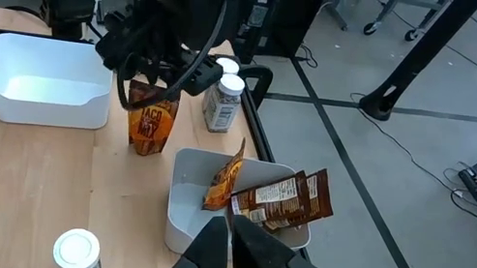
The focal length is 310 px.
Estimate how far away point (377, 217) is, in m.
1.709
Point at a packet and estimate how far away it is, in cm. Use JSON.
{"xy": [152, 119], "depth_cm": 49.2}
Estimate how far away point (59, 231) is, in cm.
42.6
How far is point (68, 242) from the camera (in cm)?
31.3
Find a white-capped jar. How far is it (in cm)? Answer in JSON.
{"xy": [76, 245], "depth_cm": 31.4}
